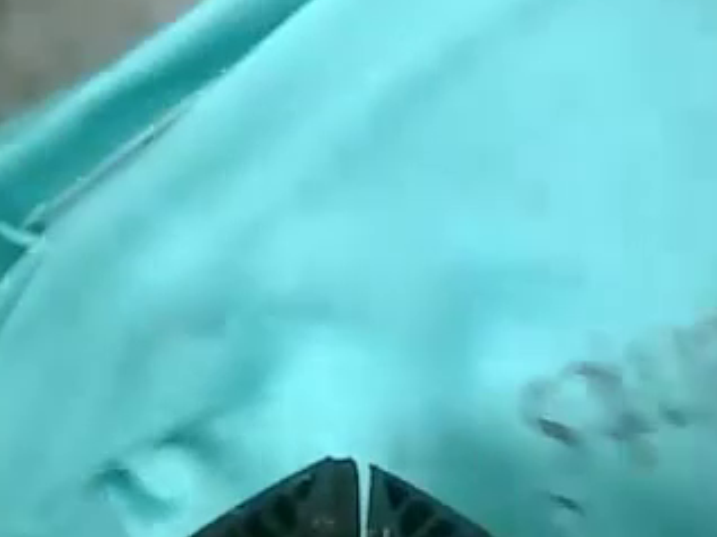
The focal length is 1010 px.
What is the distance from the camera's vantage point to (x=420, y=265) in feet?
0.50

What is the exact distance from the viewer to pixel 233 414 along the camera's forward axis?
0.15 metres

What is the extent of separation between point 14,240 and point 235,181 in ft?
0.11

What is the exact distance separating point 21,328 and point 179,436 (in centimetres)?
2.7

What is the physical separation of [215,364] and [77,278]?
0.02m

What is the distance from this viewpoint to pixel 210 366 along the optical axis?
152mm

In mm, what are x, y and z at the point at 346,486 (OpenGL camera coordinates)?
(-2, -27, -123)

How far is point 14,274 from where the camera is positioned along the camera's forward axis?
0.15 meters

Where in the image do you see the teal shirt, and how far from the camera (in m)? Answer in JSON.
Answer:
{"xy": [427, 278], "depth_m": 0.153}

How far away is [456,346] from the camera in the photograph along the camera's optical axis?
154 millimetres

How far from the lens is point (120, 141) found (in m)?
0.15

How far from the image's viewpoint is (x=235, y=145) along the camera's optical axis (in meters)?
0.15

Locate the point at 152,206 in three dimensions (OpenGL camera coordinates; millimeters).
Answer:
(-29, 9, -149)

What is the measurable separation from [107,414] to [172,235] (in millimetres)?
28

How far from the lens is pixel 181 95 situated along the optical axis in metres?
0.15
